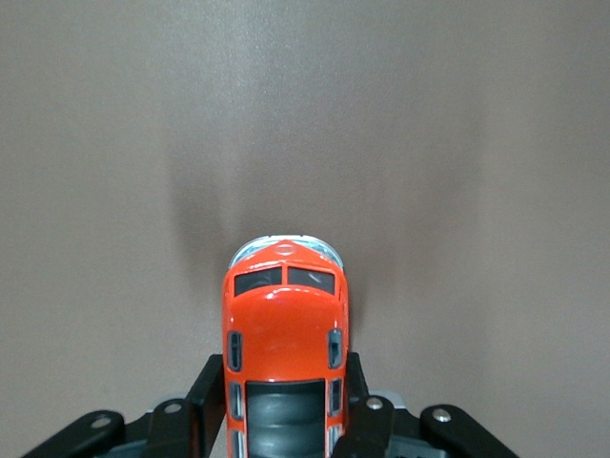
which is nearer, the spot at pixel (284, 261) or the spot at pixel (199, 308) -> the spot at pixel (284, 261)
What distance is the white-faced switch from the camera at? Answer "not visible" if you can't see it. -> not visible
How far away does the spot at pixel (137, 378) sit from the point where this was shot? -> about 177 mm
